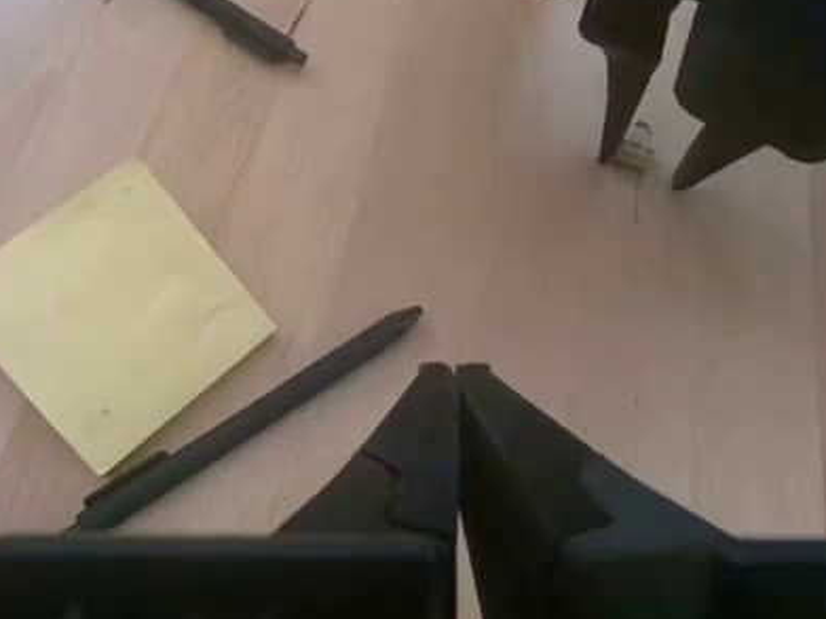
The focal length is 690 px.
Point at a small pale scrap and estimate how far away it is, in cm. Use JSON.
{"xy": [104, 307], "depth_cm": 22.6}
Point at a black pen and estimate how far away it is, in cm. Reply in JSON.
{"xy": [161, 472], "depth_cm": 22.5}
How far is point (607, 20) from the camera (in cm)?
23.3
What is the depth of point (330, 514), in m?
0.063
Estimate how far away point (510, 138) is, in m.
0.300
